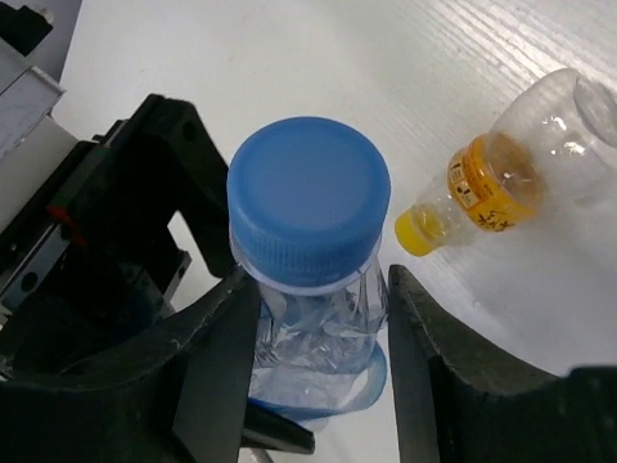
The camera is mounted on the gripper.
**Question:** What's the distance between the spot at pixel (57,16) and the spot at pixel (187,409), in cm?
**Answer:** My estimate is 75.8 cm.

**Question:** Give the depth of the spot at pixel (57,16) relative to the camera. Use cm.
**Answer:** Close to 69.0 cm.

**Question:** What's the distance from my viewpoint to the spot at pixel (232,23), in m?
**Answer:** I'd estimate 0.470 m.

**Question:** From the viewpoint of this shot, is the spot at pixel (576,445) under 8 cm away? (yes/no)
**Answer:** yes

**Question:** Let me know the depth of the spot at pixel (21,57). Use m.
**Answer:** Close to 0.147 m.

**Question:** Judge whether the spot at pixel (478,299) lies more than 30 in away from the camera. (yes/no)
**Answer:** no

